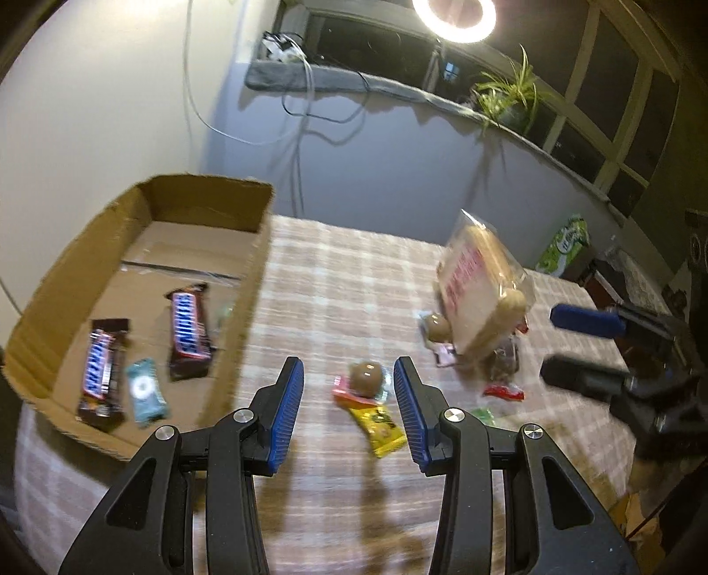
Question: does the pink checked cloth at column 336, row 274 sit further than 0.1 m away from the lens
Answer: yes

Question: Of the surface at column 311, row 412 and the surface at column 279, row 282, which is a longer way from the camera? Use a full sentence.
Answer: Comparing the surface at column 311, row 412 with the surface at column 279, row 282, the object at greater depth is the surface at column 279, row 282.

Question: Work out how far the surface at column 201, row 105 is from the camera's viewpoint. Use a full sentence.
Answer: The distance from the camera to the surface at column 201, row 105 is 0.380 m.

Question: Please give distance of the surface at column 559, row 185 from the surface at column 279, row 282. Use a full sentence.
Answer: The 3D distance between the surface at column 559, row 185 and the surface at column 279, row 282 comes to 0.946 m.

Question: Tell me how far into the scene the surface at column 229, row 403 sits, measured from the camera. Use a full sentence.
Answer: Relative to the camera, the surface at column 229, row 403 sits at a depth of 0.161 m.

Question: how far away is the surface at column 183, row 131 from the camera in this shot
Use a full sentence.
Answer: In camera coordinates, the surface at column 183, row 131 has a depth of 0.360 m.

Question: How far from the camera would you say the surface at column 559, row 185 is? Use a full sentence.
Answer: The surface at column 559, row 185 is at a depth of 0.658 m.

